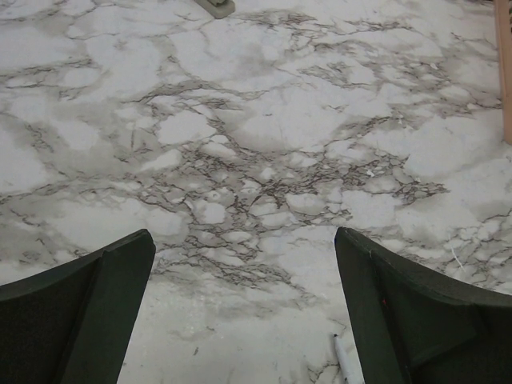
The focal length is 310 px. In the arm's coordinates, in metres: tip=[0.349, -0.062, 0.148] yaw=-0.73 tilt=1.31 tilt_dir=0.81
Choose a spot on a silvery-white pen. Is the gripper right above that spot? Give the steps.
Silvery-white pen: pixel (346, 370)
Where the gripper would land: (228, 283)
Error right in the picture ≈ 0.100 m
Error up in the picture ≈ -0.068 m
Picture right, in the arm's axes = (cos(yaw), sin(yaw)) = (cos(-0.73), sin(-0.73)) = (0.745, -0.667)
Picture up, in the arm's axes = (-sin(yaw), cos(yaw)) = (0.667, 0.745)
Move = error right × picture right + error up × picture up = 0.100 × (0.745, -0.667) + (-0.068) × (0.667, 0.745) = (0.029, -0.117) m
Target = tip + move = (0.349, -0.062) + (0.029, -0.117) = (0.378, -0.179) m
Distance to move = √(0.029² + (-0.117)²) = 0.121 m
Lined up (within 0.02 m)? 0.121 ≥ 0.02, so no
